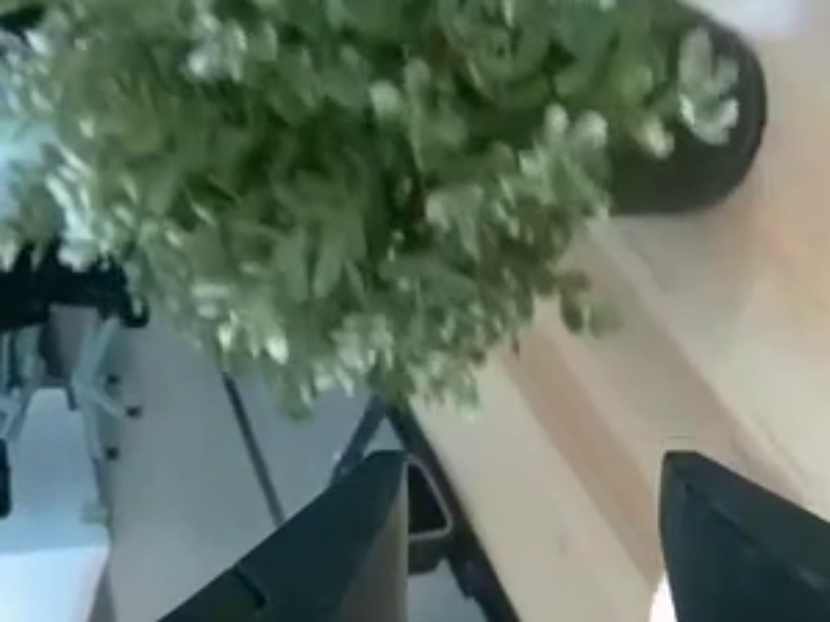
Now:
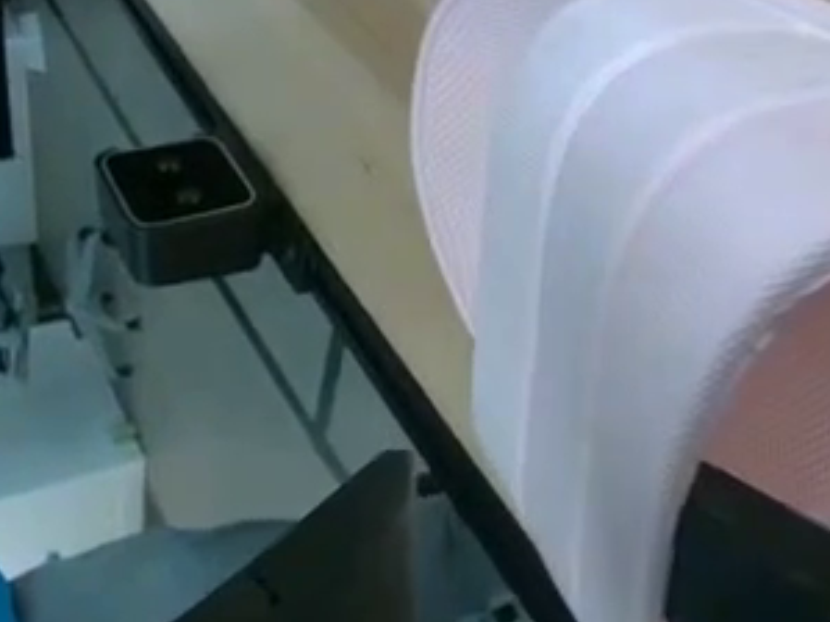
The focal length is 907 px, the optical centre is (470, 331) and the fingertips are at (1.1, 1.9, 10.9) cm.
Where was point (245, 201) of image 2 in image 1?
[443, 528]
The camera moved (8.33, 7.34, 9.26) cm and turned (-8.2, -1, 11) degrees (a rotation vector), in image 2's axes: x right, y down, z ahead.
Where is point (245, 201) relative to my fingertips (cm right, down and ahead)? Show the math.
In image 1: (443, 528)
Lens distortion: small
Corrected for the turn = (443, 528) rotated by (8.2, 1, -11) degrees = (484, 396)
Shift in x = 484 - 245 = 239 px
Pixels from centre = 484 - 470 = 14 px
Depth = (focal length · move right - pixels from centre · move ahead) / shift = (907 · 8.33 - 14 · 9.26) / 239 = (7555.31 - 129.64) / 239 = 7425.67 / 239 = 31.1 cm
Right of the camera = (x - centre x) · depth / focal length = (245 - 470) · 31.1 / 907 = -7.7 cm
Down from the camera = (y - centre y) · depth / focal length = (201 - 331) · 31.1 / 907 = -4.5 cm
From the fingertips = (right, down, depth) - fingertips = (-7.7, -4.5, 31.1) - (1.1, 1.9, 10.9) = (-8.8, -6.4, 20.2) cm
If I closed now, would that point be between the fingertips? no
